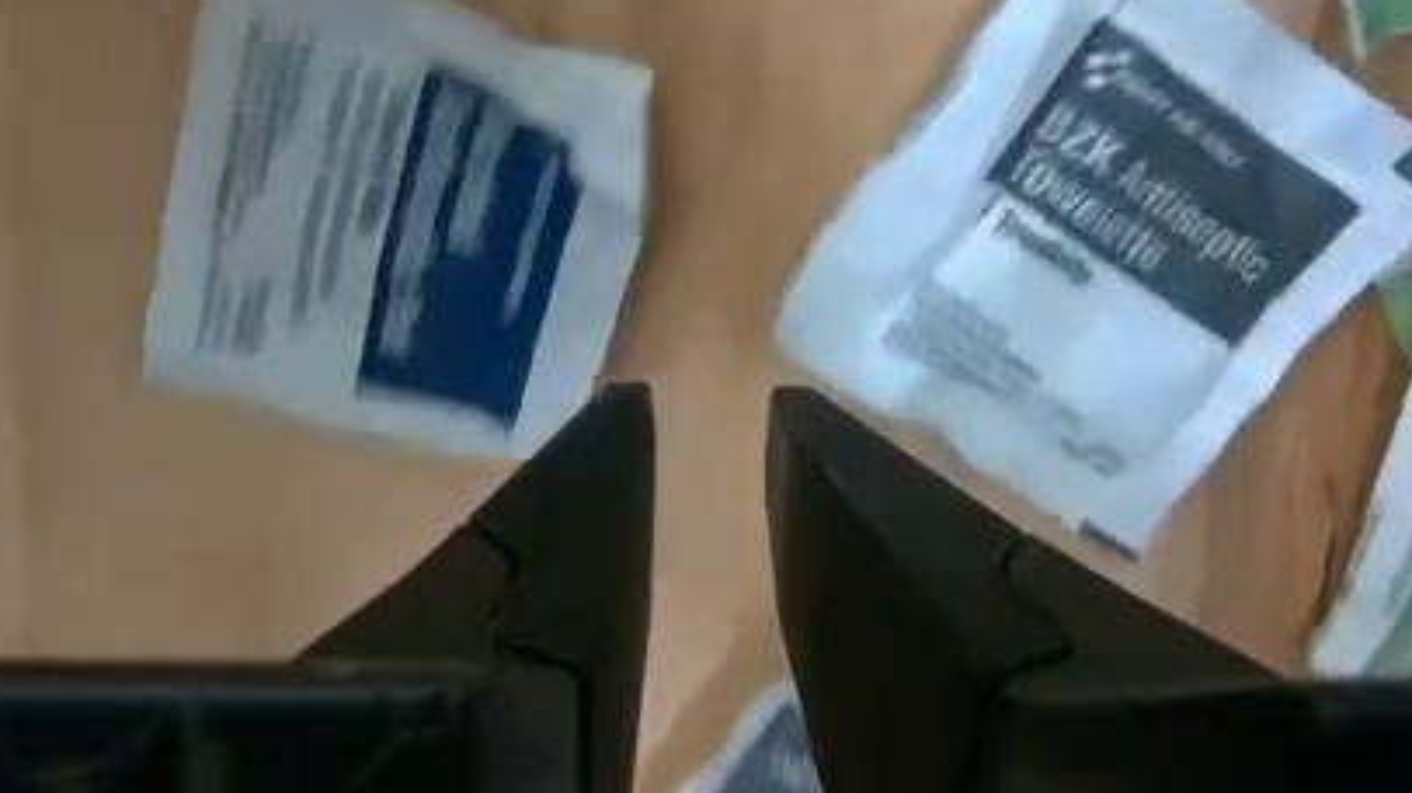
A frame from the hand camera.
> Find the dark-labelled antiseptic towelette in the image. Is the blue-printed white sachet to the right or left of it?
Left.
> The blue-printed white sachet narrower than 60 mm?
Yes.
